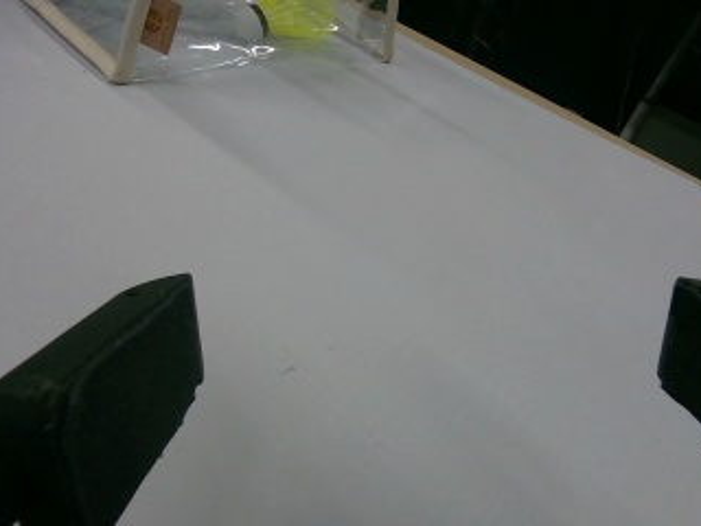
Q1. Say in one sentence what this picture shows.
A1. A clear bag with cream edging and a bright yellow item inside lies at the far side of a white table, with my dark gripper fingers in the foreground.

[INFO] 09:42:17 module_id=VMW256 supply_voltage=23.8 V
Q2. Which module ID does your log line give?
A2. The module ID is VMW256.

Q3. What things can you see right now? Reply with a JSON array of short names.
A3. ["white tabletop", "clear plastic bag with cream edging", "yellow and white shuttlecock-like object", "small brown tag", "two dark gripper fingers"]

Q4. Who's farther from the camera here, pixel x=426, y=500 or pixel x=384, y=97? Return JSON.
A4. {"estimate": "pixel x=384, y=97"}

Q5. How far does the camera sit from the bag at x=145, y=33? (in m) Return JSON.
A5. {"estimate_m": 0.303}

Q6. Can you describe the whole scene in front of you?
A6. I'm looking over a mostly empty white table, with my two dark gripper fingers apart at the left and right. At the far side is a see-through plastic bag with cream edging and a small brown tag, with something bright yellow and white visible through it. Beyond the table's tan edge, the background is very dark.

